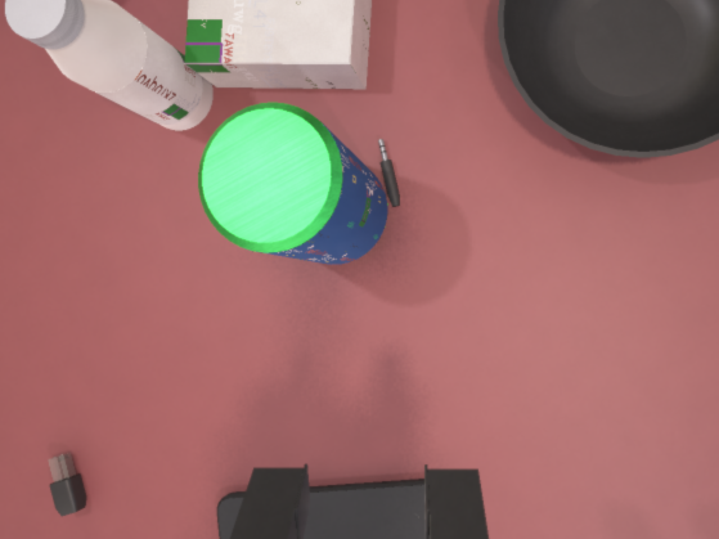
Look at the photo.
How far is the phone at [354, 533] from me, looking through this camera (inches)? That's 14.8 inches.
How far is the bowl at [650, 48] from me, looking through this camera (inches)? That's 14.0 inches.
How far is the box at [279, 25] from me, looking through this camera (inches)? That's 14.2 inches.
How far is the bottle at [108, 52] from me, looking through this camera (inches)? That's 12.5 inches.
